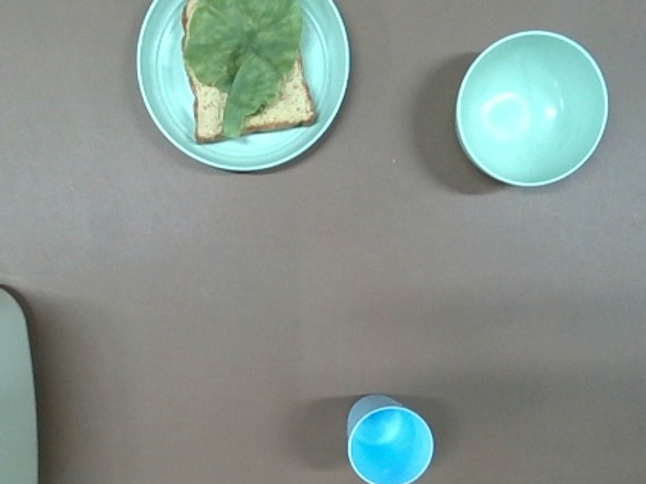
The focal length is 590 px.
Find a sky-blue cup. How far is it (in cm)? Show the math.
Pixel: (391, 442)
Edge pixels: (347, 442), (434, 442)
Span in pixels = 434 - 347 = 87 px
Physical span ≈ 8.4 cm
Distance = focal length * physical span / span in pixels = 590 * 8.4 / 87 = 57.0 cm
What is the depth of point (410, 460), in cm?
55.4
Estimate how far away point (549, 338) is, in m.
0.60
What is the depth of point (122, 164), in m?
0.58
